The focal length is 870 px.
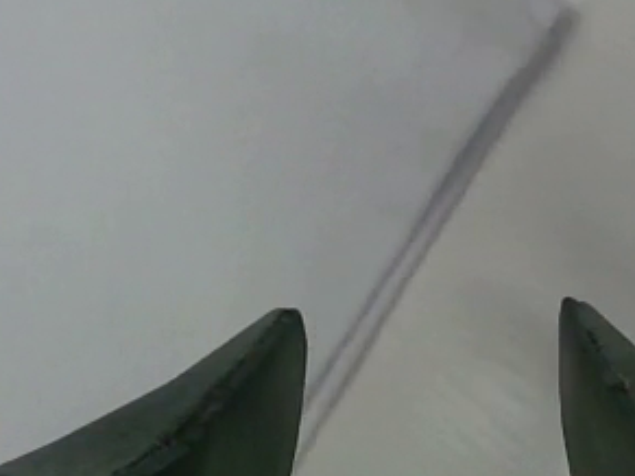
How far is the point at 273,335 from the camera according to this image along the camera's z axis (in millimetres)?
129

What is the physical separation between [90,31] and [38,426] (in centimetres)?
11.8

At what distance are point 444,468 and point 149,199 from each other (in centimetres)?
10.7

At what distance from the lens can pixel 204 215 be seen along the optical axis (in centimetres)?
23.9

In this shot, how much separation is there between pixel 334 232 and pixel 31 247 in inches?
3.66

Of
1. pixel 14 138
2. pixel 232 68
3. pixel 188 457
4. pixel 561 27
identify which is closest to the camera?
pixel 188 457

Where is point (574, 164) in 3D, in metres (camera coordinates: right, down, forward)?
(0.061, -0.017, 0.198)

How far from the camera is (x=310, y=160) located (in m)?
0.22

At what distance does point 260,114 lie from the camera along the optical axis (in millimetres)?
227

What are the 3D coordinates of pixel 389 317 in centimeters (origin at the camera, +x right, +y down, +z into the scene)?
(1.9, 2.1, 22.4)

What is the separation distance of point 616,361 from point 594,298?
0.325 ft

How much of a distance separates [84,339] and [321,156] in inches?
3.62

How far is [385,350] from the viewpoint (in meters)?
0.23

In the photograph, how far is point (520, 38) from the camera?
0.20m

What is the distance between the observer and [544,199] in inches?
7.97

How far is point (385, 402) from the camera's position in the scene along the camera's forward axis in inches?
9.02

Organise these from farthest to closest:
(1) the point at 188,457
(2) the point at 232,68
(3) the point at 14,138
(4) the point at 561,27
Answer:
(3) the point at 14,138, (2) the point at 232,68, (4) the point at 561,27, (1) the point at 188,457

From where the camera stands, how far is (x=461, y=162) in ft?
0.69

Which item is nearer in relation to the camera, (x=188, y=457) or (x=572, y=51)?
(x=188, y=457)

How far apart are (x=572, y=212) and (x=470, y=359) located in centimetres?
4.6

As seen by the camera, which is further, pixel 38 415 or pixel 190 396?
pixel 38 415

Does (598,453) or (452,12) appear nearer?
(598,453)

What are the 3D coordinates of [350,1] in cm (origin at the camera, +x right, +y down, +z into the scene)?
(0.8, -5.8, 21.2)
